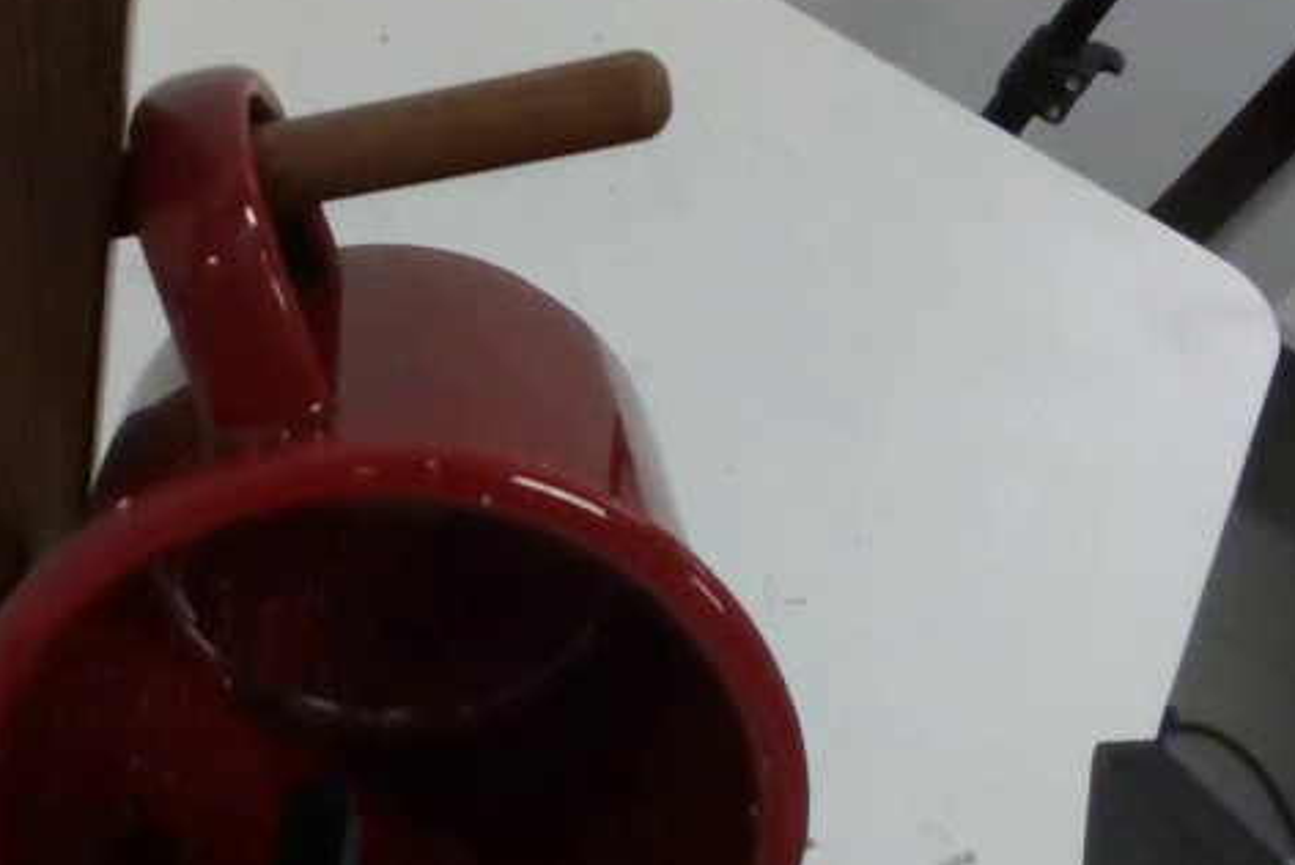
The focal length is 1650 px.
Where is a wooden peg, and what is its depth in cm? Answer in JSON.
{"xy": [489, 116], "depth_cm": 17.1}
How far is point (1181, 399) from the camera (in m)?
0.59
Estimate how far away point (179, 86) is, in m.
0.19
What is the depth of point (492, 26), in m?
0.59
